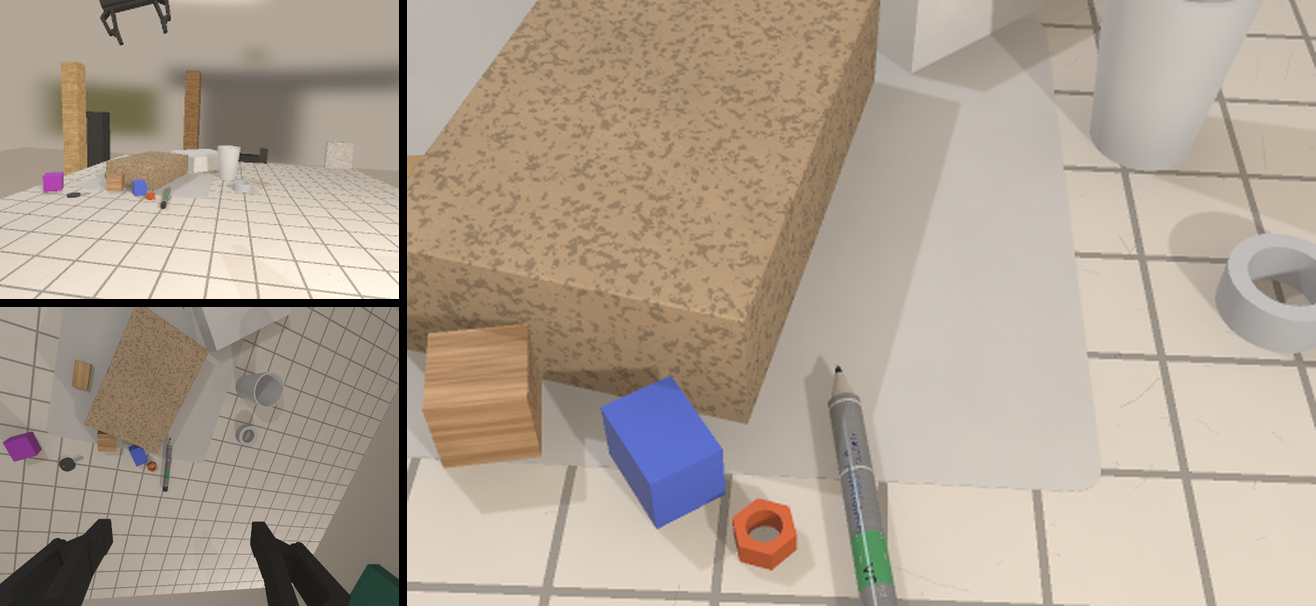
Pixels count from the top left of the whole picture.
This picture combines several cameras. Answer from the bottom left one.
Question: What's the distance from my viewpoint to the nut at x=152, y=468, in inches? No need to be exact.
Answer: Around 20 inches.

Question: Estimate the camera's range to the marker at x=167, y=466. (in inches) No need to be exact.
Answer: 20 inches from the camera.

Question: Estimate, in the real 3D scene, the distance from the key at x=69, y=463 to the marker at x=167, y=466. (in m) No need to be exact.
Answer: Around 0.19 metres, point to point.

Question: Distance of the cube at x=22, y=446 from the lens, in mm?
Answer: I'd estimate 394 millimetres.

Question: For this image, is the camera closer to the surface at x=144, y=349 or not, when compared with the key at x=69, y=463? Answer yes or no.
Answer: Yes.

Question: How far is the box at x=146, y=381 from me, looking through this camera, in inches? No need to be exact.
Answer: 16 inches or so.

